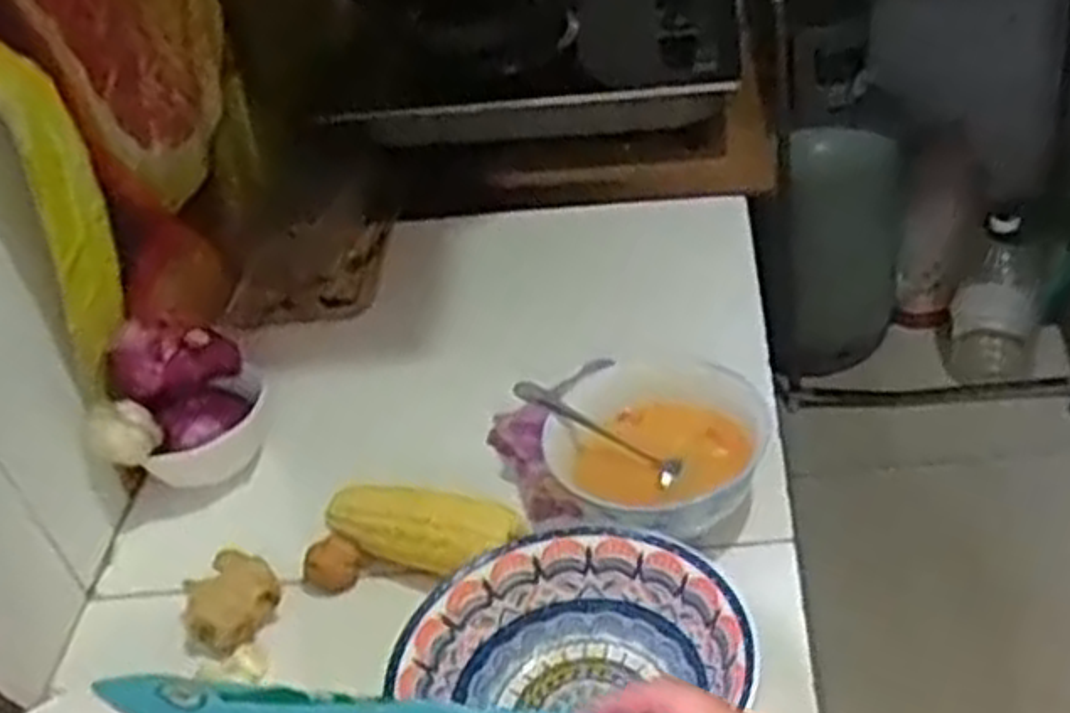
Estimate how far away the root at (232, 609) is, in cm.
75.3
